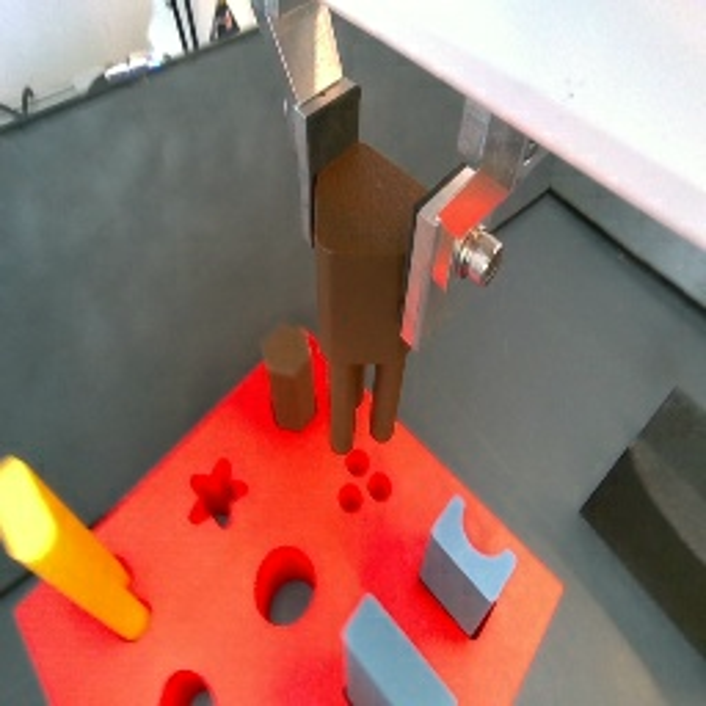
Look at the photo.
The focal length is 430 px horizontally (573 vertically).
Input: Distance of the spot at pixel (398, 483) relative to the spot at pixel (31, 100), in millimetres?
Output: 764 millimetres
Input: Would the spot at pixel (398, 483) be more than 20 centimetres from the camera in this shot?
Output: yes
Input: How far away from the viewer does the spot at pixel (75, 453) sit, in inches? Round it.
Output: 12 inches
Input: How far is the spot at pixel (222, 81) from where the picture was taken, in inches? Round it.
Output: 14 inches
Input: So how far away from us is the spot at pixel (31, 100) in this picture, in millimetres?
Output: 685 millimetres
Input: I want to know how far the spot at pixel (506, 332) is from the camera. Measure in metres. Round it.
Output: 0.41 metres
